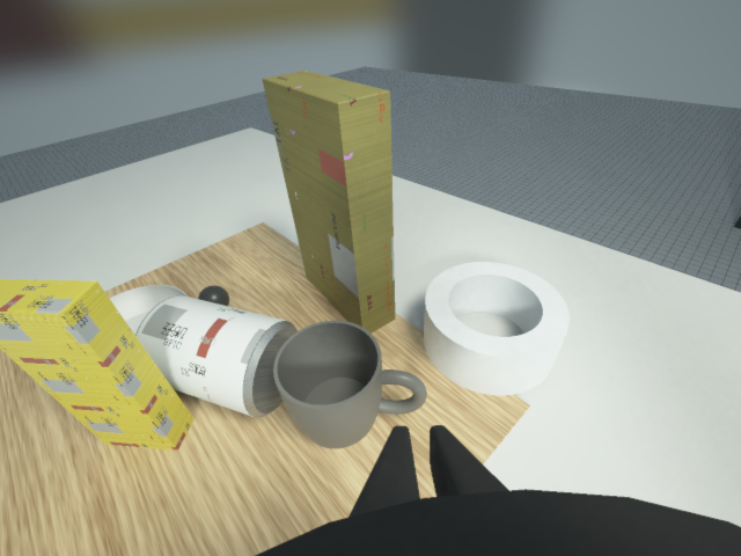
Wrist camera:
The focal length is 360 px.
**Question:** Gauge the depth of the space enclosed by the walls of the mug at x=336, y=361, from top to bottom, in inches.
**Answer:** 2.4

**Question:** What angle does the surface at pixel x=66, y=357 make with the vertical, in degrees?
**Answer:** 0

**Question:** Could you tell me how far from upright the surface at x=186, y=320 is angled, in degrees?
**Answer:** 85

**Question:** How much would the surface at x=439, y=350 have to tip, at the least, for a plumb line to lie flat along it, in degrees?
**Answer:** 0

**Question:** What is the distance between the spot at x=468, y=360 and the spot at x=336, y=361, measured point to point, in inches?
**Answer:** 4.2

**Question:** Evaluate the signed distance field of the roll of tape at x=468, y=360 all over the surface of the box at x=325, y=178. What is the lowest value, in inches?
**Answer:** 1.2

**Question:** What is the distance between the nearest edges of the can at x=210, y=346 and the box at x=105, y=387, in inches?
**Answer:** 0.2

